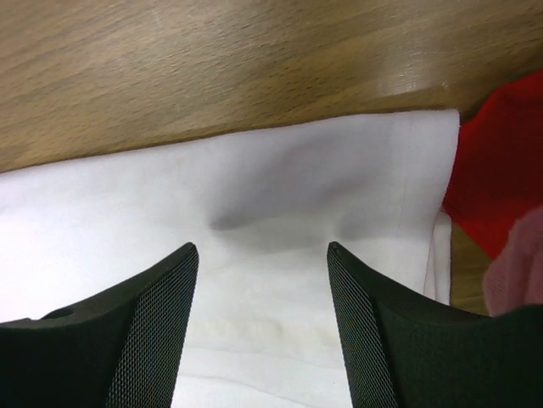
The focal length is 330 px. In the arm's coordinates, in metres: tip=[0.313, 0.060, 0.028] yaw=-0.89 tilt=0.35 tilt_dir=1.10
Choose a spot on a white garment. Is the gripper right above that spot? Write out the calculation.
White garment: at (260, 199)
Going straight down, the gripper lands at: (267, 223)
Error right in the image ~ -0.003 m
Error up in the image ~ 0.014 m
Image right, in the arm's axes = (cos(yaw), sin(yaw)) = (cos(-0.89), sin(-0.89)) = (0.629, -0.777)
Image up, in the arm's axes = (-sin(yaw), cos(yaw)) = (0.777, 0.629)
Move = error right * image right + error up * image up = -0.003 * (0.629, -0.777) + 0.014 * (0.777, 0.629) = (0.009, 0.011) m
Target = tip + move = (0.313, 0.060) + (0.009, 0.011) = (0.322, 0.071) m
Distance to move = sqrt(0.009**2 + 0.011**2) = 0.014 m
Lined up (within 0.02 m)? 0.014 < 0.02, so yes
